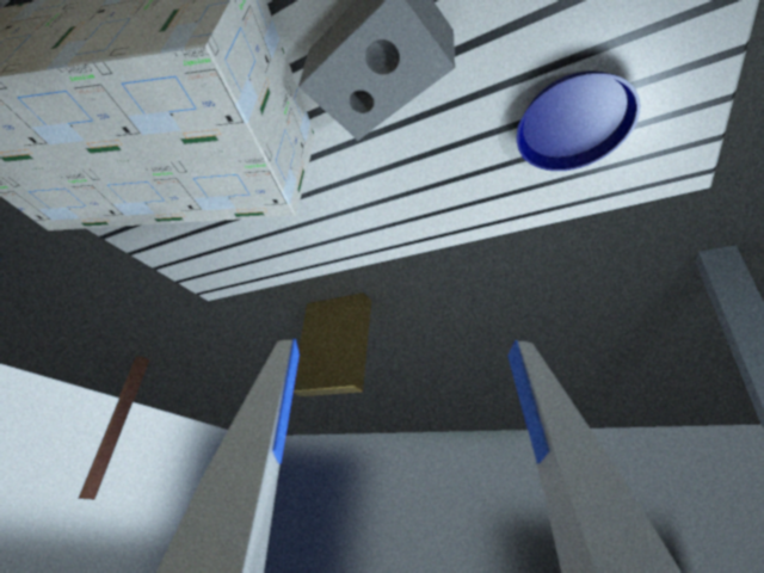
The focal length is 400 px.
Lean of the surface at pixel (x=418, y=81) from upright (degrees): 90
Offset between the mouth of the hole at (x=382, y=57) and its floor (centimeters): 0.9
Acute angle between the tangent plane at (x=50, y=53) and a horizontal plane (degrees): 90
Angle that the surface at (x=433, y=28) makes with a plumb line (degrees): 1
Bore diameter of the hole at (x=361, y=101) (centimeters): 1.5
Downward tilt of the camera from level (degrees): 31
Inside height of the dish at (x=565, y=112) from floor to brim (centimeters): 0.9
